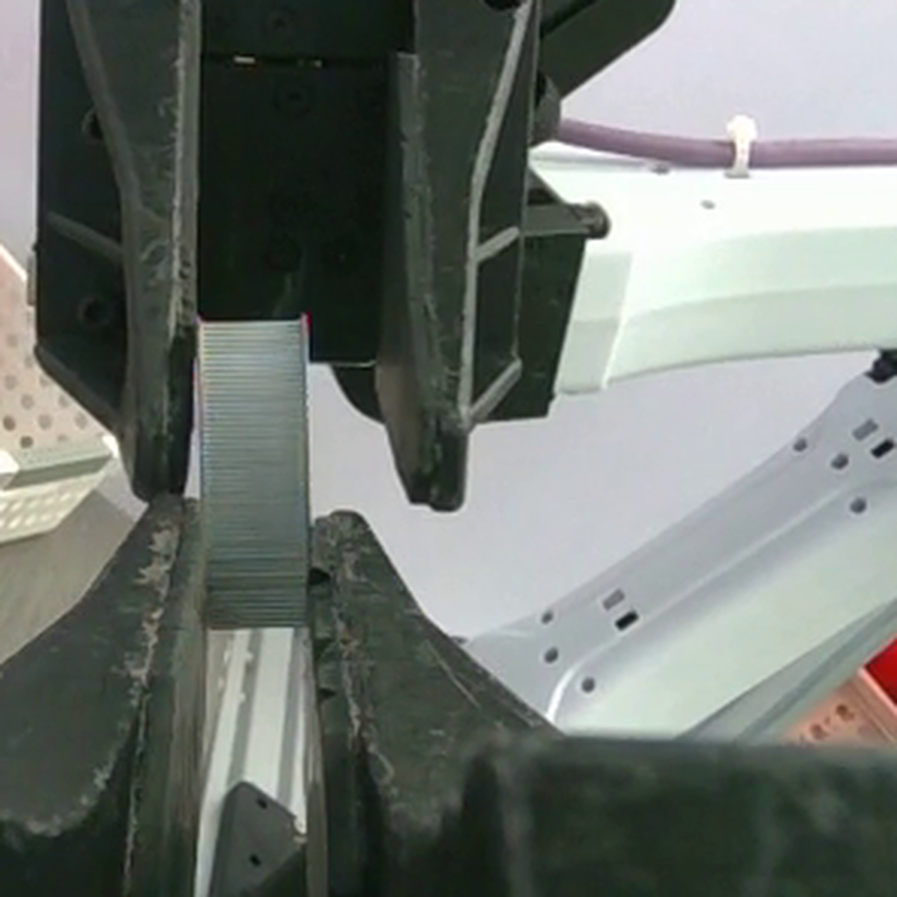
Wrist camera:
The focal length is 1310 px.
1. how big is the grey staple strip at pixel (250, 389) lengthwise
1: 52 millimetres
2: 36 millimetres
2
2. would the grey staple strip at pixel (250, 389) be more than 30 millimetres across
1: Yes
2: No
2
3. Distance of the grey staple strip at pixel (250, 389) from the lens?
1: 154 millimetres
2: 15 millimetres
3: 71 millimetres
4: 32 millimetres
1
